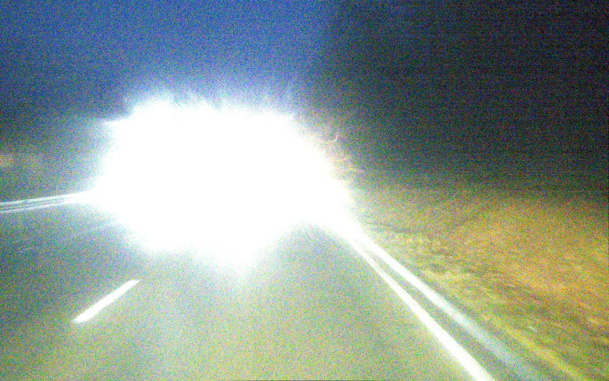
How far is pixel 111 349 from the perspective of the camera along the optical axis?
9.25 meters

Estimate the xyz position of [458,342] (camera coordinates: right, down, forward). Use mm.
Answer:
(1413, 1400, 9841)

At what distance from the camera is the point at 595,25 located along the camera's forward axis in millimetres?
21952

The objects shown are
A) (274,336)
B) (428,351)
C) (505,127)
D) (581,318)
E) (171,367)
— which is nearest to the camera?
(171,367)

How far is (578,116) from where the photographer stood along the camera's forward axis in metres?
23.0

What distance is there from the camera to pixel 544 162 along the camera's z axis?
84.9 feet

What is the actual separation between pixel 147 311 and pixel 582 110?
16.0m

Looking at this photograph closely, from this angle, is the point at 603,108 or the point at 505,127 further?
the point at 505,127

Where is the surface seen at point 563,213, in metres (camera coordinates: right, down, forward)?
(4.26, 0.43, 17.70)

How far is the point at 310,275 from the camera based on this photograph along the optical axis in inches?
625

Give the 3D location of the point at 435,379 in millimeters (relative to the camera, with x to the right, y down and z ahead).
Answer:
(988, 1425, 8089)

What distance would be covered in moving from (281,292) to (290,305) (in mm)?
1359

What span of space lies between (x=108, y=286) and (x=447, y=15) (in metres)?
26.6

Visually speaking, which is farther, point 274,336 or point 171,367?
point 274,336

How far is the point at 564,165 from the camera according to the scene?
23.5 meters

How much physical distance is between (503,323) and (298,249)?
1089cm

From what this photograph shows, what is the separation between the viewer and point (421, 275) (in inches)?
603

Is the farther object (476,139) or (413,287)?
(476,139)

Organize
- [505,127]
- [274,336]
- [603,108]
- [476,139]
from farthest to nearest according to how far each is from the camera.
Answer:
1. [476,139]
2. [505,127]
3. [603,108]
4. [274,336]

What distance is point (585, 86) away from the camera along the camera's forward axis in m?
23.1

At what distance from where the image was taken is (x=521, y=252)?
16.2 meters

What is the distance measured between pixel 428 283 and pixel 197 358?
253 inches

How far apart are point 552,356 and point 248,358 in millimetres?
2411
